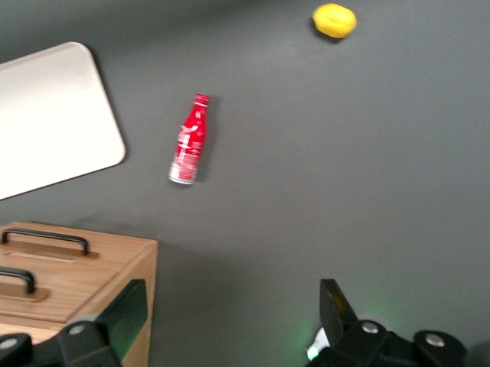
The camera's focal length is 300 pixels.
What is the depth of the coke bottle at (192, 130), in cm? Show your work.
Real size: about 19.0 cm
Opposite edges: (180, 183), (202, 94)
Size in pixels = sqrt((202 - 180)^2 + (183 - 94)^2) = 92 px
Distance = focal length * real size / size in pixels = 300 * 19.0 / 92 = 62.0 cm
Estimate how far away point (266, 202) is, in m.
0.663
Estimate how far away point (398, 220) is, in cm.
66.2
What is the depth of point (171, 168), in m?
0.655
